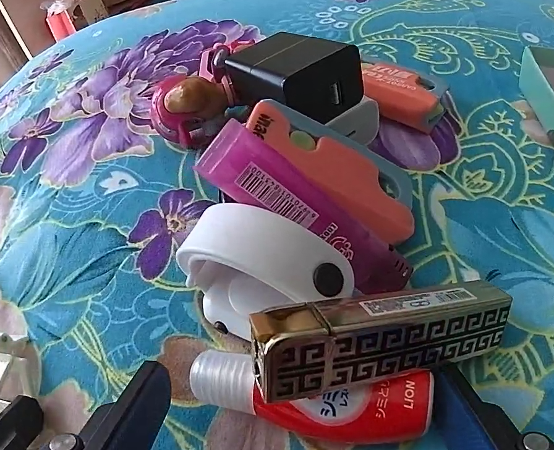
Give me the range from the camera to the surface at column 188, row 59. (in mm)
284 mm
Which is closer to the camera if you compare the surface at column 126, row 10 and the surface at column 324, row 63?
the surface at column 324, row 63
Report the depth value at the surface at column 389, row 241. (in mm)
128 mm
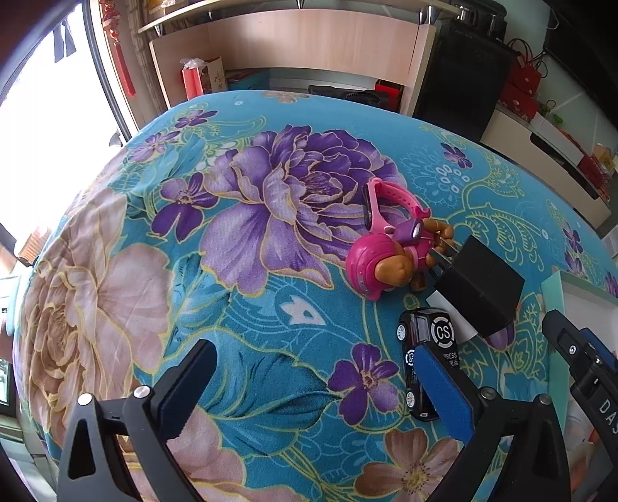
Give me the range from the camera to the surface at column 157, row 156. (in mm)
221 mm
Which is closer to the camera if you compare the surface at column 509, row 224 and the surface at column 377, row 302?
the surface at column 377, row 302
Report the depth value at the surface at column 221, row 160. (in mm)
213 mm
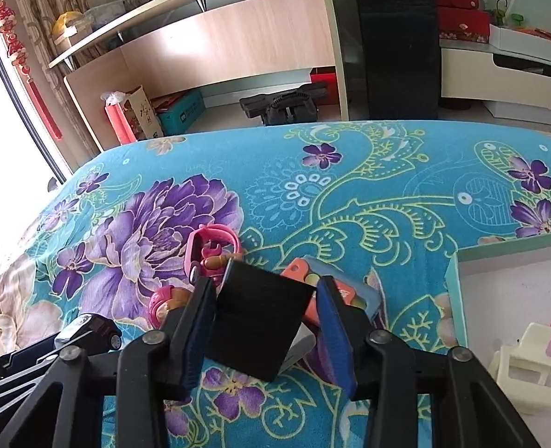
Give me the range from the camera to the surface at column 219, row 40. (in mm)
1167 mm
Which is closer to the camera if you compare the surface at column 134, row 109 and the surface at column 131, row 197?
the surface at column 131, row 197
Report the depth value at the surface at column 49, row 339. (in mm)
134 mm
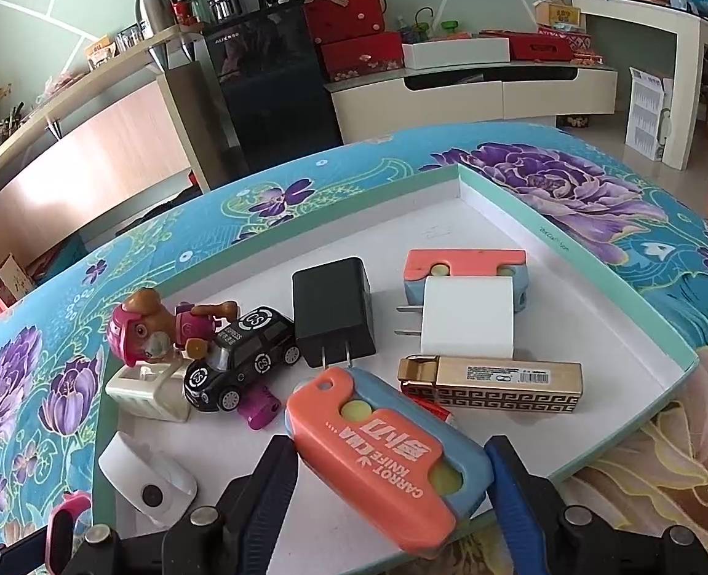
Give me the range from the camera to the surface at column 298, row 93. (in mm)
1127 mm
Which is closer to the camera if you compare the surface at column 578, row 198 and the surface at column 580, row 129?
the surface at column 578, row 198
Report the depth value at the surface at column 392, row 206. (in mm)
289 mm
